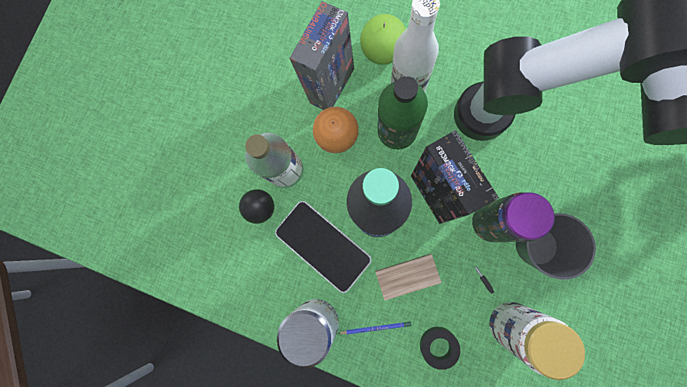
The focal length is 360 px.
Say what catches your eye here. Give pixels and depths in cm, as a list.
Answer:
- bottle [274, 160]: 49.6 cm
- ball [256, 206]: 56.3 cm
- can [307, 333]: 47.7 cm

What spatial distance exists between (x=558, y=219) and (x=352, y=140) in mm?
326

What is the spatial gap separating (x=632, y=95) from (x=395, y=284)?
1.637 ft

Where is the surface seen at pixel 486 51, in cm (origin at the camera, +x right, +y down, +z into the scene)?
(18.9, -18.7, 47.5)

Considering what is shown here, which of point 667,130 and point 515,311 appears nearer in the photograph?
point 667,130

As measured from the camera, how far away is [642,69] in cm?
36.0

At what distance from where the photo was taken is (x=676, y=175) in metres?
0.57

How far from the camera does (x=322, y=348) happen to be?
47.3 cm

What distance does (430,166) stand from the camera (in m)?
0.45

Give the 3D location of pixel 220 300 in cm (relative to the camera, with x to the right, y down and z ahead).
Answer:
(-20.6, 17.9, 60.3)

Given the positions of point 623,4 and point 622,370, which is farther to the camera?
point 622,370

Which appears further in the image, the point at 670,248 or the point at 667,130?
the point at 670,248

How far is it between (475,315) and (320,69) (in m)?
0.44

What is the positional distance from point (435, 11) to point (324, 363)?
1.711 feet

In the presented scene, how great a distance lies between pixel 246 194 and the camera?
0.57 metres

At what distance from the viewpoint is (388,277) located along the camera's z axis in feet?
1.82

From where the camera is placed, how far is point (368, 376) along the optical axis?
56.6 cm

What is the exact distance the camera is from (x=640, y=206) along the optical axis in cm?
56.7
